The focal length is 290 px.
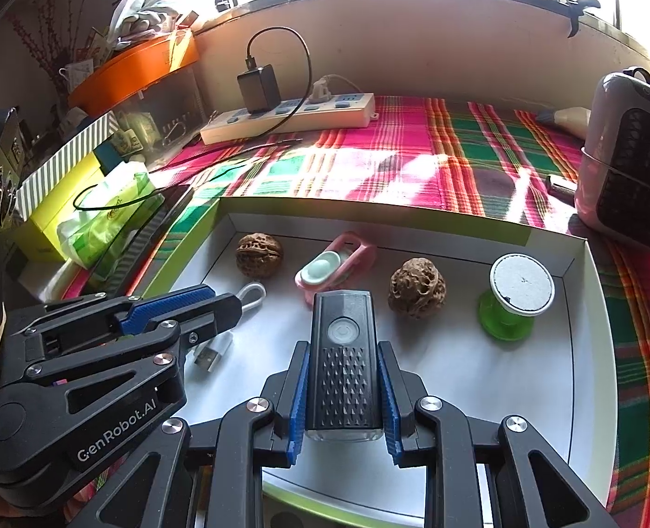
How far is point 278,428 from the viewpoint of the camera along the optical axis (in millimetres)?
71

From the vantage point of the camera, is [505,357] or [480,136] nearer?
[505,357]

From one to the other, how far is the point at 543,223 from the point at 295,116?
0.296 meters

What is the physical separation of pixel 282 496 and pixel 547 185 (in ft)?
0.955

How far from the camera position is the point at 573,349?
10.3 centimetres

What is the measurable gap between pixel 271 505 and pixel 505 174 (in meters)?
0.286

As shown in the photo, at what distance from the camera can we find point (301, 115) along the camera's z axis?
32.0cm

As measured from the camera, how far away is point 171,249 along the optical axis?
0.739 feet

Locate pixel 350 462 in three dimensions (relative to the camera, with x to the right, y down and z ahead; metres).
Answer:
(0.010, 0.085, 0.100)

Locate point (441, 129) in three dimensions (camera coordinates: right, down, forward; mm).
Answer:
(133, -160, 288)

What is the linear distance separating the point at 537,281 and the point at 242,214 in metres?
0.186

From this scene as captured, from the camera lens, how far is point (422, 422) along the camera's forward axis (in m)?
0.069

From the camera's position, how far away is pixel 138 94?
0.333 meters

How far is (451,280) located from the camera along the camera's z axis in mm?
150

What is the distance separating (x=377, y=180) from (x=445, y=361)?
0.519 feet

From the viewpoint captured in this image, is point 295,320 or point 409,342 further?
point 295,320

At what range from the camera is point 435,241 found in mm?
154

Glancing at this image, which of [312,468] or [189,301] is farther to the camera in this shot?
[189,301]

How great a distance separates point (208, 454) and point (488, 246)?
16.0cm

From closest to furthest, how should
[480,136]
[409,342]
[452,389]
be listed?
1. [452,389]
2. [409,342]
3. [480,136]

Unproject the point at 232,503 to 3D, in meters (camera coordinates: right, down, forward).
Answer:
(-0.020, 0.049, 0.041)

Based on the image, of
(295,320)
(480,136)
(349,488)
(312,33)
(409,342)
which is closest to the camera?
(349,488)

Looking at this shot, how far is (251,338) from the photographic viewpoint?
15.1 cm
